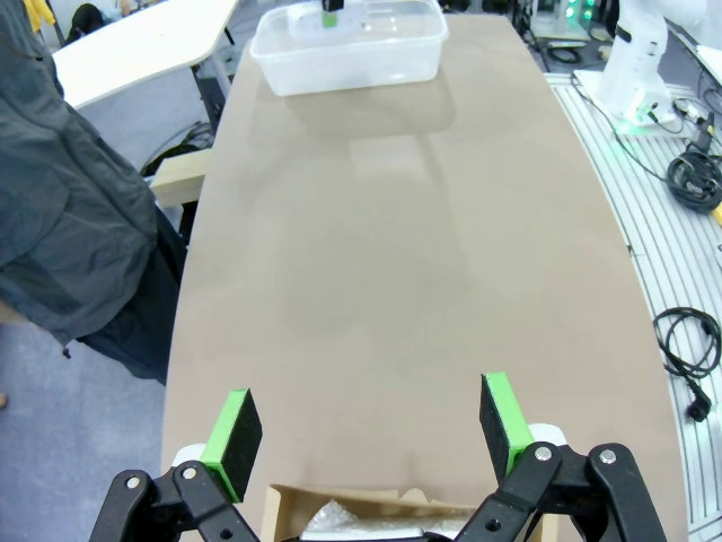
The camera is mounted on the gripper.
Seen from the camera, the spot at x=135, y=426 lies further off than the spot at x=707, y=306 by about eighty-two centimetres.
The distance from the camera to the spot at x=456, y=123 is sixty centimetres.
In camera coordinates, the spot at x=394, y=151 has a depth of fifty-eight centimetres.
In the comparison between the spot at x=128, y=514 and the spot at x=702, y=166, the closer to the camera is the spot at x=128, y=514.
